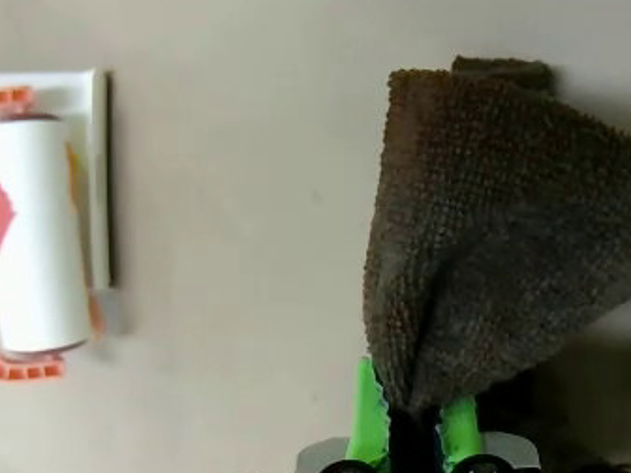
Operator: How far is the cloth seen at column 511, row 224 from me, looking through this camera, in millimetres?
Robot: I'd say 128 mm.
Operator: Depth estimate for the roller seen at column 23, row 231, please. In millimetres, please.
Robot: It's 291 mm away.
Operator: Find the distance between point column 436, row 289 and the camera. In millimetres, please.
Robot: 134 mm from the camera.
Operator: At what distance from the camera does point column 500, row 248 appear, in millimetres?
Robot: The camera is 130 mm from point column 500, row 248.
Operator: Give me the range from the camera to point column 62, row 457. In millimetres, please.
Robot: Estimated at 385 mm.
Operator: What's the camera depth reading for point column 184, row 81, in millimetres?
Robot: The camera is 295 mm from point column 184, row 81.
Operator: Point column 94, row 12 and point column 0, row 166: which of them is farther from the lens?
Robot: I'd go with point column 94, row 12.
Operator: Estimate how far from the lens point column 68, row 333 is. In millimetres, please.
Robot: Looks like 301 mm.
